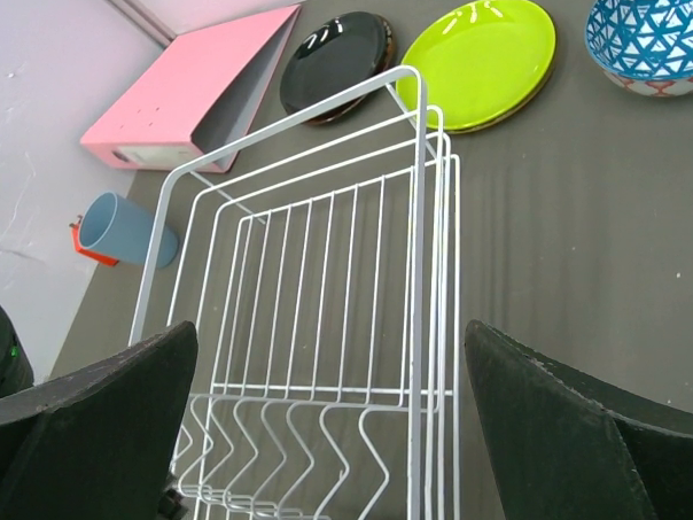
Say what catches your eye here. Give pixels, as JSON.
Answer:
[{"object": "rack", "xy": [418, 219]}]

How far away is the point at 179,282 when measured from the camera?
584 millimetres

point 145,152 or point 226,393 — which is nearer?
point 226,393

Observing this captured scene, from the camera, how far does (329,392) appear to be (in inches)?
16.08

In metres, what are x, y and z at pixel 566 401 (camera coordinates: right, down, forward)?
(0.042, 0.027, 0.085)

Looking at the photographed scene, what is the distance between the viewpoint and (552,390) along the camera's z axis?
9.0 cm

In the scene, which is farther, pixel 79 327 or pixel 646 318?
pixel 79 327

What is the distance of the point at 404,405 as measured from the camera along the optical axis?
14.38 inches

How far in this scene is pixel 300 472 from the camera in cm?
39.3

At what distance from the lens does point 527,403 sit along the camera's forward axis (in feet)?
0.334

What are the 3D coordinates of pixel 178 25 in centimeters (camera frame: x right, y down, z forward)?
(-31.0, -43.1, 82.5)

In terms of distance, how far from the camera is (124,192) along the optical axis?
32.65 inches

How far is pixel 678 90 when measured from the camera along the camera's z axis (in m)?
0.310

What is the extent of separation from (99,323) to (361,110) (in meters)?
0.484

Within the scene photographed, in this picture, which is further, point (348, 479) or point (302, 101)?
point (302, 101)

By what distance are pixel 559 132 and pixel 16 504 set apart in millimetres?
418

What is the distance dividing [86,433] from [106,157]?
783mm

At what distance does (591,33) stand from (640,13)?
54mm
